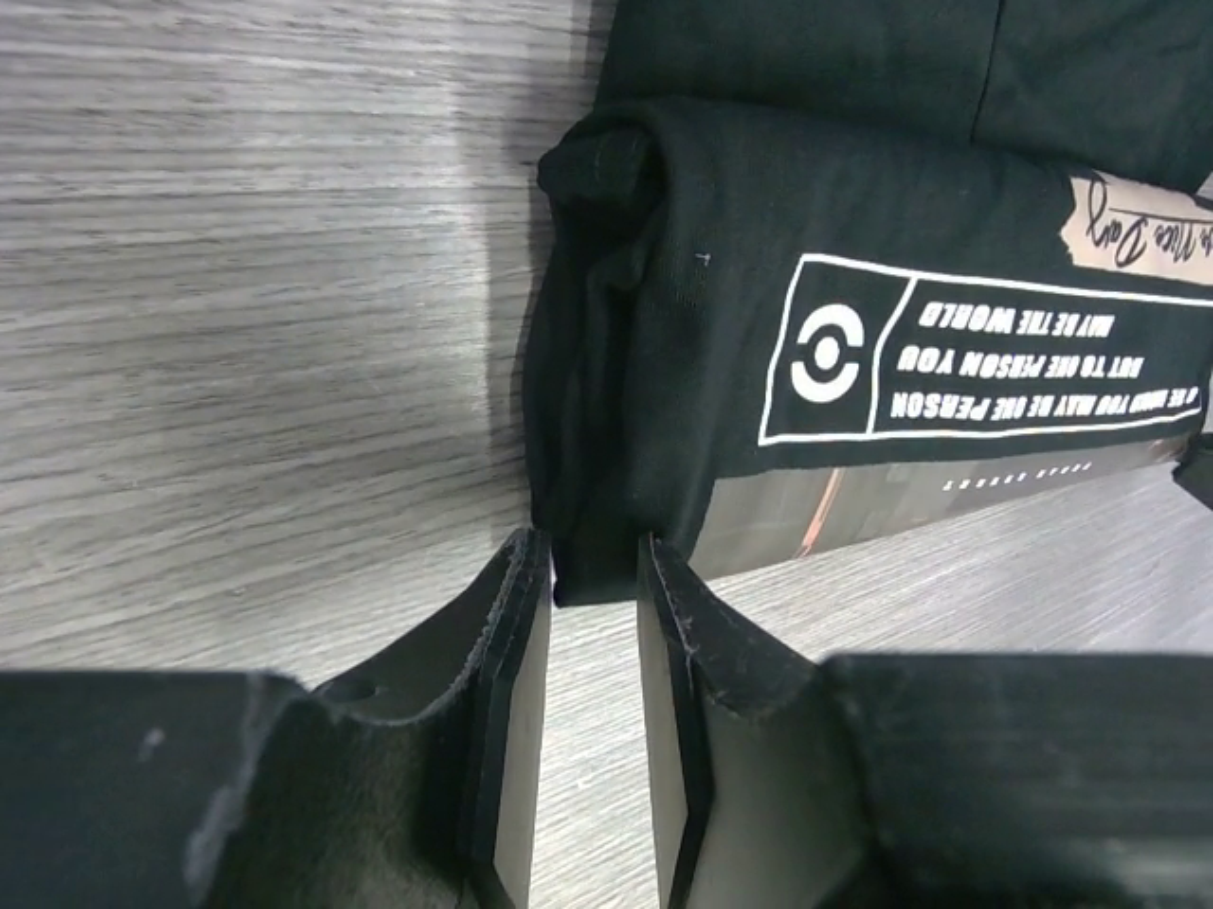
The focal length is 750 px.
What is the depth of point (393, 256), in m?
0.129
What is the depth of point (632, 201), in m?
0.123
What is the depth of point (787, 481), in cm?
15.6
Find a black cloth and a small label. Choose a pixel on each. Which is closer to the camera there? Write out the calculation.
Black cloth: at (717, 222), depth ~ 12.3 cm
Small label: at (1126, 228), depth ~ 17.9 cm
Depths: 12.3 < 17.9
Answer: black cloth
